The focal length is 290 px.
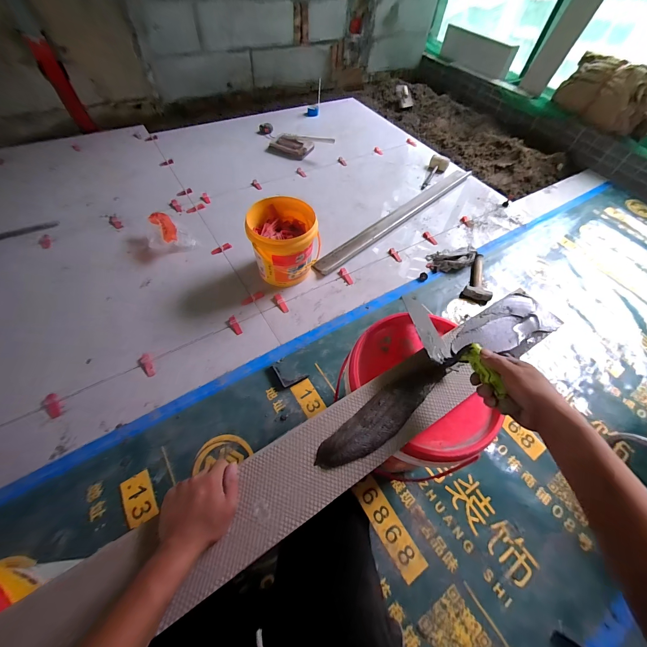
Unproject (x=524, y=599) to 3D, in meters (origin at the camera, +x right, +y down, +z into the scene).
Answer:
(0.463, 0.636, 0.667)

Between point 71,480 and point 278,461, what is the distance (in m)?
0.628

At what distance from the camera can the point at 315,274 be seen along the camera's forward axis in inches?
46.40

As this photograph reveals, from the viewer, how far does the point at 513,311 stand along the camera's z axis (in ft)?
2.212

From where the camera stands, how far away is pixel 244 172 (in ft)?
5.178

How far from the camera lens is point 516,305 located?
26.92 inches

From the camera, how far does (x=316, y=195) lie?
153.9 centimetres

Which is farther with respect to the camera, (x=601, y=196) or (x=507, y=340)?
(x=601, y=196)

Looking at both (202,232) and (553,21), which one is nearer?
(202,232)

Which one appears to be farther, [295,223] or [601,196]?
[601,196]

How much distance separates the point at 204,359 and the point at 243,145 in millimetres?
1419

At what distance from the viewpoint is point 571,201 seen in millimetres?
1626

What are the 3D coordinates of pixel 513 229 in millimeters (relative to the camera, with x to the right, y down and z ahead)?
(928, -457, 1411)

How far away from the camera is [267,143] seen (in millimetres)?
1716

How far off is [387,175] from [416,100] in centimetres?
98.2

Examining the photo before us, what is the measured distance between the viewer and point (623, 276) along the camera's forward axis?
1295 mm

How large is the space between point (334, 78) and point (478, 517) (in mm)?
2800

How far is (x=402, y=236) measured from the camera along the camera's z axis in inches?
52.57

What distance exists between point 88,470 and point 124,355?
1.279ft

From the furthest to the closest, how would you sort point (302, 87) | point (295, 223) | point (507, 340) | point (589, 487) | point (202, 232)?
point (302, 87) > point (202, 232) > point (295, 223) > point (507, 340) > point (589, 487)

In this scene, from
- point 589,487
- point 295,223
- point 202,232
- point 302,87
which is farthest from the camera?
point 302,87

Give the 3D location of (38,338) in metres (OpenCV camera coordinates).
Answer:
(-0.677, 0.035, 0.686)

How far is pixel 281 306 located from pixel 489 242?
1.034m
